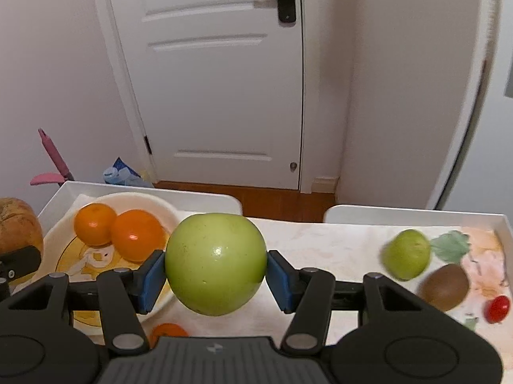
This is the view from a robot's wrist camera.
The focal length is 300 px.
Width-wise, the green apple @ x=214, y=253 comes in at 44 mm.
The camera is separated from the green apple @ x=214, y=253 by 117 mm.
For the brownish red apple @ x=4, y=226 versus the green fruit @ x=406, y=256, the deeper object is the green fruit.
